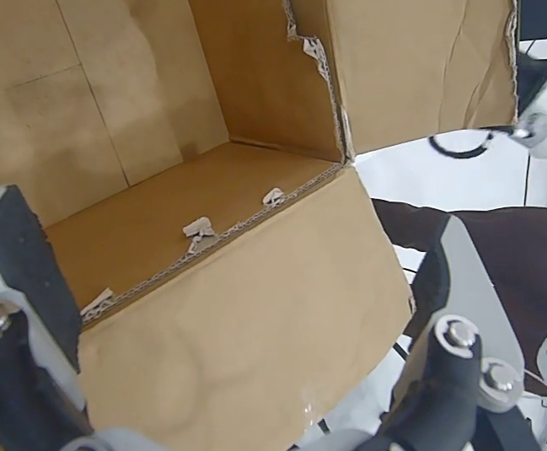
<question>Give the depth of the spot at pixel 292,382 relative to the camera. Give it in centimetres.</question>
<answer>Approximately 25.1 cm.</answer>
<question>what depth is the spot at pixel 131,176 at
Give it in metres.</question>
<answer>0.351 m or so.</answer>
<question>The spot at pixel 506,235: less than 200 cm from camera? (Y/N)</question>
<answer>Y</answer>
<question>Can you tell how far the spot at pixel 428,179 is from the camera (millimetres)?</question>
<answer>Looks like 1844 mm.</answer>
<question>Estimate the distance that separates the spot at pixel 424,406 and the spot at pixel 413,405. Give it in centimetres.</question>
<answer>roughly 0.2 cm</answer>
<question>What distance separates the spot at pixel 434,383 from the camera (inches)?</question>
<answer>Depth: 3.1 in.</answer>
